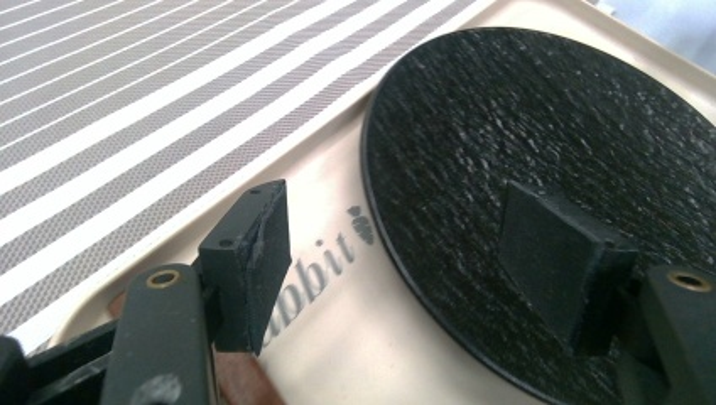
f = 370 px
Let me know the depth of the spot at pixel (271,358).
=> Approximately 0.136 m
From the camera's point of view, is the spot at pixel (399,221) or the spot at pixel (578,311) farther away?
=> The spot at pixel (399,221)
Give the depth of the spot at pixel (255,388) relative to the camera.
=> Approximately 0.119 m
